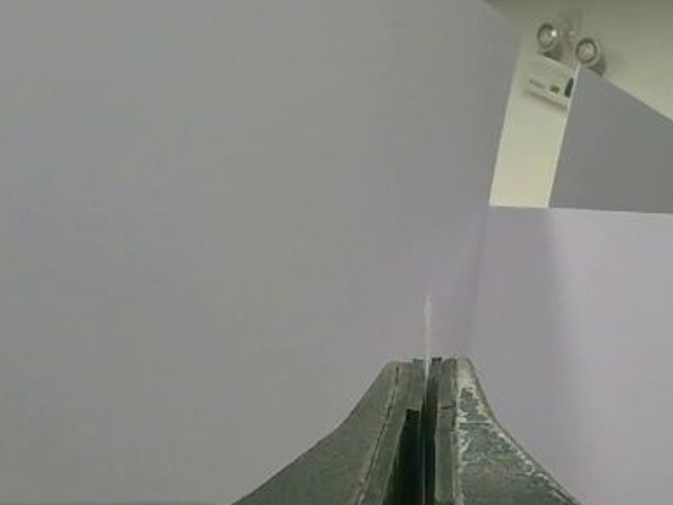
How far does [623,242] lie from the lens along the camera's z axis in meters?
0.957

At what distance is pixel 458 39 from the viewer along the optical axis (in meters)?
1.042

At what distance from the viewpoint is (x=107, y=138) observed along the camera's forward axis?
0.720 meters

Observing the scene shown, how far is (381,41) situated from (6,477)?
0.615 metres

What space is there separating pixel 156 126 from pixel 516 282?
0.566m

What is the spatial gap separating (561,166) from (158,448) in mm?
809

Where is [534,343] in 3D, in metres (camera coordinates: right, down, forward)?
(0.283, 0.130, 1.043)

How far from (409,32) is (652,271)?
444 mm

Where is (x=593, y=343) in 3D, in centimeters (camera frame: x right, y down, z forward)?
(34.8, 12.3, 97.4)

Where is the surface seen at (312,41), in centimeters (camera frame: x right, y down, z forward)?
(-2.4, -23.9, 86.3)

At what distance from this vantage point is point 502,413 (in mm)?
1070

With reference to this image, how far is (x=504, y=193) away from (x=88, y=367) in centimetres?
211.8

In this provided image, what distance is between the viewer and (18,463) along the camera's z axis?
0.689 metres

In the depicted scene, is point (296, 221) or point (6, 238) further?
point (296, 221)

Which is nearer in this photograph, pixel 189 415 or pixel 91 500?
pixel 91 500

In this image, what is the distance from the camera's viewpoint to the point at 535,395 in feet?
3.388

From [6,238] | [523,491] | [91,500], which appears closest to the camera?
[523,491]

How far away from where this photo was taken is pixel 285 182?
85.7 centimetres

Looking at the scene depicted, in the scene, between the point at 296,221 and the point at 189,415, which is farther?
the point at 296,221

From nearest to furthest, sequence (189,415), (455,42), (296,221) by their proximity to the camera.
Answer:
(189,415) < (296,221) < (455,42)

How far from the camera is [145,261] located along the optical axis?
75.4cm

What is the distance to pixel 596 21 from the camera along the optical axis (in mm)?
2544

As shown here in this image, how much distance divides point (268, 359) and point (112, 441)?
7.32 inches
